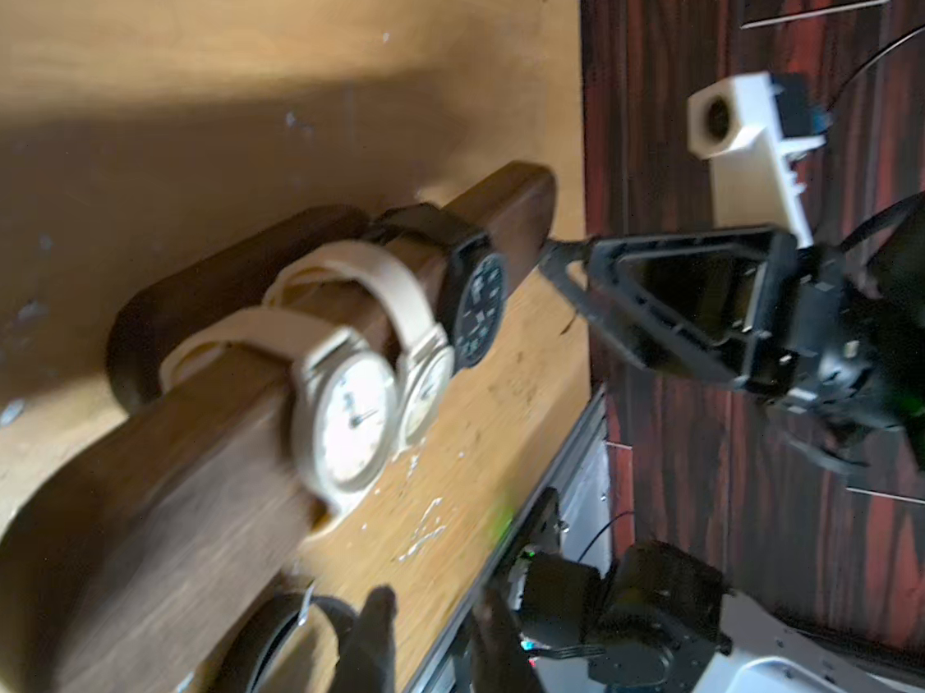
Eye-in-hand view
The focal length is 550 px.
Prompt: How much do I need to move up or down, in my own frame, to center the gripper on the black strap located at (x=277, y=618)? A rough figure will do. Tell me briefly.
Response: 12cm down.

Prompt: Looking at this photo, what's the depth of the dark watch located at (x=474, y=294)? A rough figure will do. Tell me briefly.
Response: Looks like 19cm.

Prompt: I need to know whether the cream watch located at (x=359, y=263) is less than 3.6cm from the hand's fingertips.
Response: No

Prompt: For the next grasp on the black strap located at (x=277, y=618), shift left or shift right? Tell me briefly.
Response: Left for the black strap located at (x=277, y=618).

Prompt: Tell me how much farther the gripper must advance to line up with the black strap located at (x=277, y=618). A rough figure will do. Tell me briefly.
Response: 8cm in the pointing direction.

Prompt: The dark watch located at (x=474, y=294): left or right of the hand? Tell me briefly.
Response: Hmm, right.

